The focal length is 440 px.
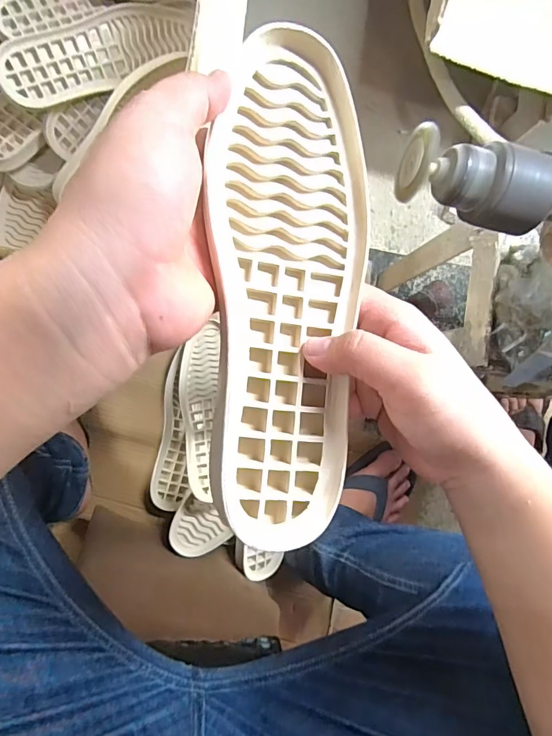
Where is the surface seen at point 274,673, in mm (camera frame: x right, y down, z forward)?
(-2, 269, 390)

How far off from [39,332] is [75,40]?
1.929ft

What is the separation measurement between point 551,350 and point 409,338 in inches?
10.18

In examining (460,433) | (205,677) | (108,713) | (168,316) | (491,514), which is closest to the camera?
(168,316)

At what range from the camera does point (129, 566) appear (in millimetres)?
632

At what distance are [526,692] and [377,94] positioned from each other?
97.5 centimetres

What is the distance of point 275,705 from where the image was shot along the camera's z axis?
14.34 inches

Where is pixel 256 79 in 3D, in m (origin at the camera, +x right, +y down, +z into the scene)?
(-0.011, -0.164, 0.251)

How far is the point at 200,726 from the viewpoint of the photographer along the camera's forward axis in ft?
1.14

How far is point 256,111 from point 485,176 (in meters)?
0.15

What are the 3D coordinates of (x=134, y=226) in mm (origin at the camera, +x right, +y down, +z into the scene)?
(-54, -54, 170)

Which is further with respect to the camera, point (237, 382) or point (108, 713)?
point (108, 713)

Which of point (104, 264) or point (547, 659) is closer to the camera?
point (104, 264)

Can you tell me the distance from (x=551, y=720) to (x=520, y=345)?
324 millimetres

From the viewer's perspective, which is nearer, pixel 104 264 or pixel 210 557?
pixel 104 264

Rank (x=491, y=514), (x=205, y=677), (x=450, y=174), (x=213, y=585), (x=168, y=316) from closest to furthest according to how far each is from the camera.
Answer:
1. (x=168, y=316)
2. (x=491, y=514)
3. (x=450, y=174)
4. (x=205, y=677)
5. (x=213, y=585)

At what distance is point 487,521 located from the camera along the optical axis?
0.856ft

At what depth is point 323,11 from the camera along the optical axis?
82.0cm

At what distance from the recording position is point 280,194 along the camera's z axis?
264 mm

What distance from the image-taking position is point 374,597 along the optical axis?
1.696 feet

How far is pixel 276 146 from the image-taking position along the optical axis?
0.855 feet

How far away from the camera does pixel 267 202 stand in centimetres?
26.3

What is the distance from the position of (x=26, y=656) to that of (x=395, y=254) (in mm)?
801
